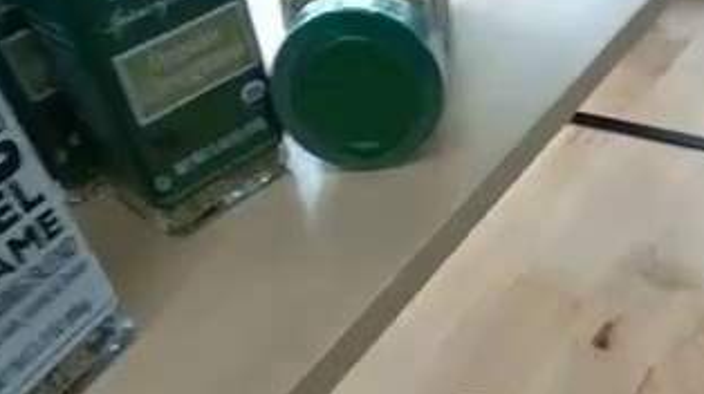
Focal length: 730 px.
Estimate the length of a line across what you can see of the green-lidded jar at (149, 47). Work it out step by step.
True span ≈ 4.4 cm
Endpoints: (60, 72), (250, 20)
Span in the image = √((250 − 60)² + (72 − 20)²) = 197 px
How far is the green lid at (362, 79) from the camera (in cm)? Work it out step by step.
True span ≈ 4.2 cm
Endpoints: (272, 79), (442, 79)
Span in the image = 442 − 272 = 170 px
Depth = focal length × true span / span in the image = 730 × 4.2 / 170 = 18.0 cm
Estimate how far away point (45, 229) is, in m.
0.137
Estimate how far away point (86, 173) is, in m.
0.187
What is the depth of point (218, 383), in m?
0.153
